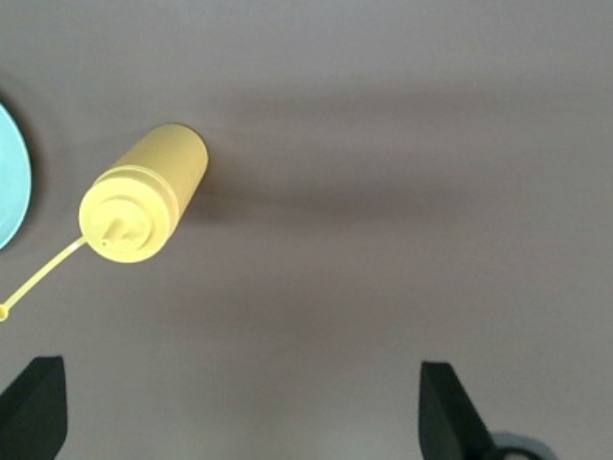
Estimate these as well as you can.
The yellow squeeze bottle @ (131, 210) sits 24 centimeters from the gripper's fingertips.
